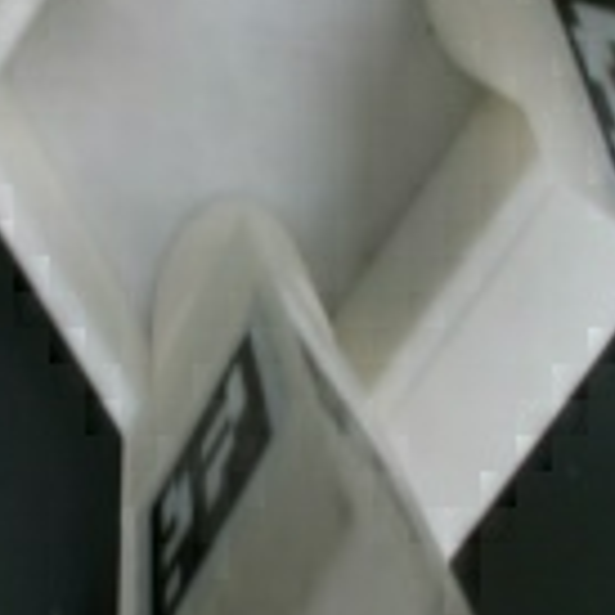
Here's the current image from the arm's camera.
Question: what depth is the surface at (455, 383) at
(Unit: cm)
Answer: 12.7 cm

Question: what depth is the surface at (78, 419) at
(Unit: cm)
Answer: 14.2 cm

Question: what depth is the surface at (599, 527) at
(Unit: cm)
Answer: 17.4 cm

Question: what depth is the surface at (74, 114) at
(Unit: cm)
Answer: 13.0 cm

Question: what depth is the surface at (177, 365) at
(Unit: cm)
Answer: 11.4 cm

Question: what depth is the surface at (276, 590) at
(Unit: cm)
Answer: 6.4 cm

